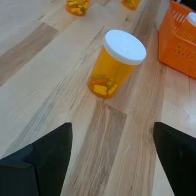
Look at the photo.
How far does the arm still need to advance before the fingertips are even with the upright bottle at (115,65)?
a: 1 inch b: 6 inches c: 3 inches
c: 3 inches

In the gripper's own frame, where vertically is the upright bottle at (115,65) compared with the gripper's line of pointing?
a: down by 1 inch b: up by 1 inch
b: up by 1 inch

